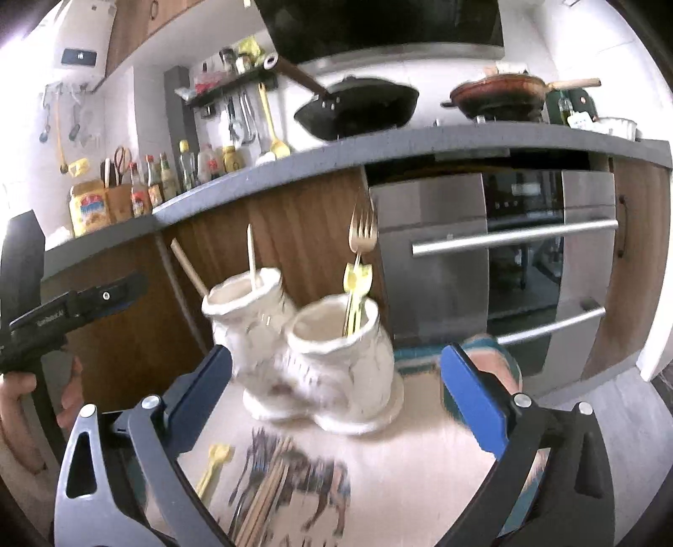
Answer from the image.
The camera sees the surface at (483, 178) at a depth of 36cm.
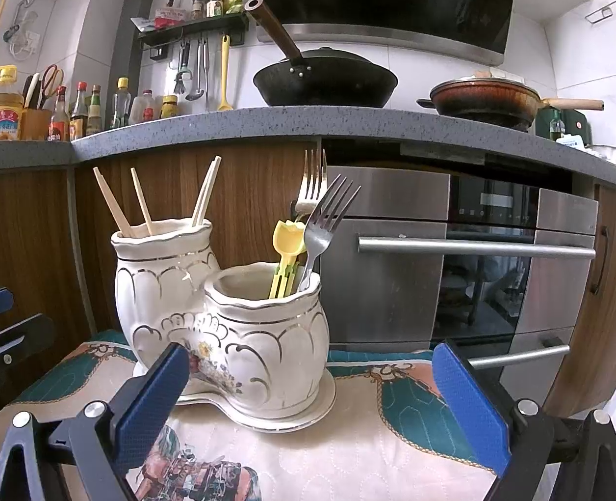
The camera sees the surface at (309, 211) at a depth of 25cm.
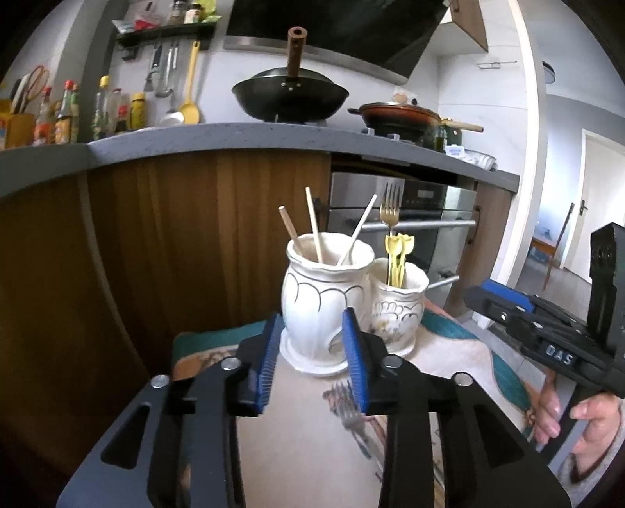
The camera sees the surface at (165, 271) at a depth of 39cm.
